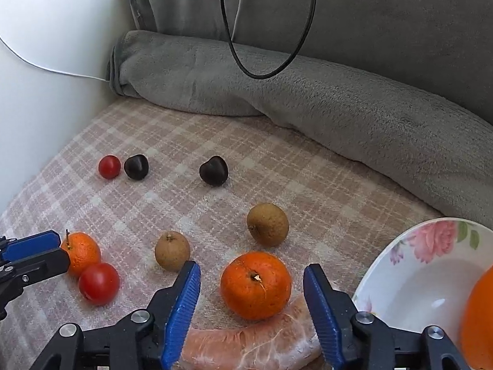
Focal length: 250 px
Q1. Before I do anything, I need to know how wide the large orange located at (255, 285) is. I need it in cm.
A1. About 3.9 cm

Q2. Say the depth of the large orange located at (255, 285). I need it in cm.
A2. About 12.9 cm

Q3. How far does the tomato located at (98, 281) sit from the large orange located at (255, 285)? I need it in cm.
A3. About 10.9 cm

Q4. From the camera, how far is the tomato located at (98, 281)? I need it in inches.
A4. About 5.8 in

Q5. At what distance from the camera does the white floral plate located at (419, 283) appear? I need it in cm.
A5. About 13.0 cm

